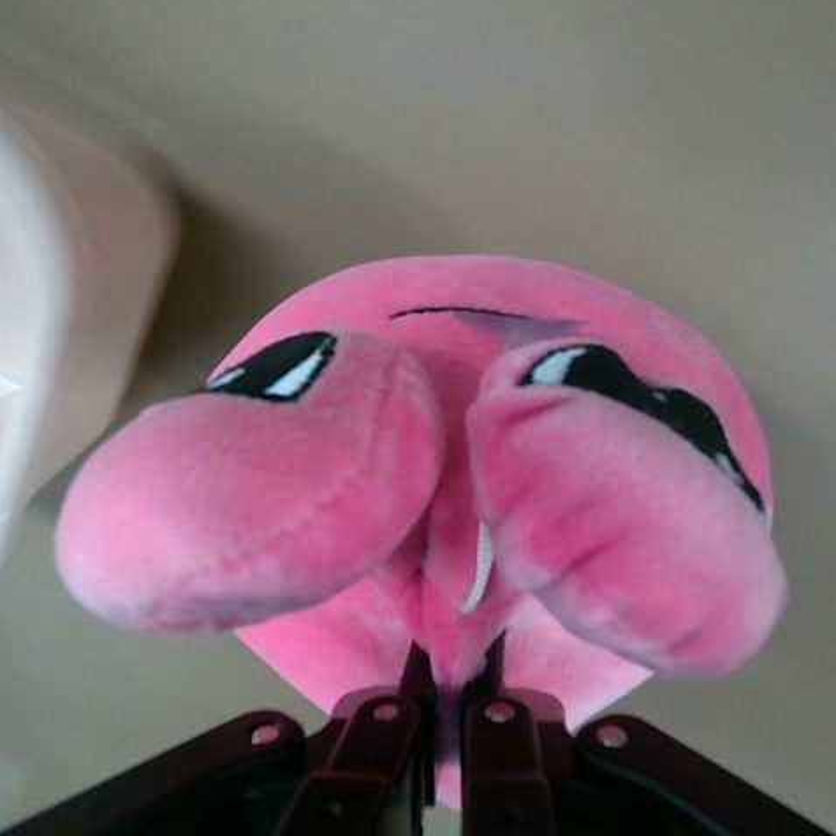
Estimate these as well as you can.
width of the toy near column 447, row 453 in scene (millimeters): 112
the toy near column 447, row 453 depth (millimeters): 132
